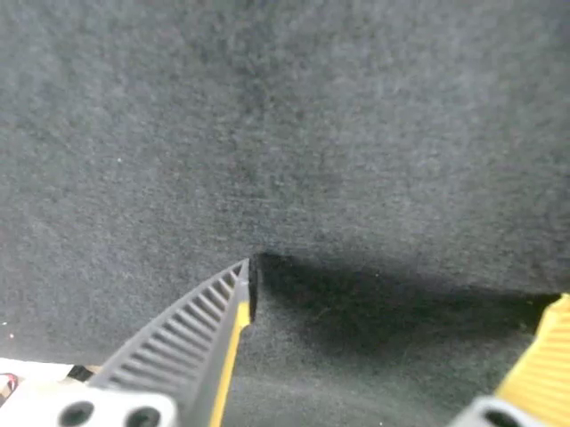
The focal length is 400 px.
Q1. Is the spot at pixel (197,394) nearer the camera than the spot at pixel (548,136), or is it the reverse?
A1. The nearer one is the spot at pixel (197,394).

Q2. Is the spot at pixel (141,310) nearer the camera than the spot at pixel (107,57), or is it the reverse?
A2. The nearer one is the spot at pixel (107,57).

Q3. Is the spot at pixel (65,256) nearer the camera than the spot at pixel (62,38), or is it the reverse?
A3. The nearer one is the spot at pixel (62,38).

Q4. Range to the spot at pixel (489,219)?
A4. The spot at pixel (489,219) sits about 125 mm away.

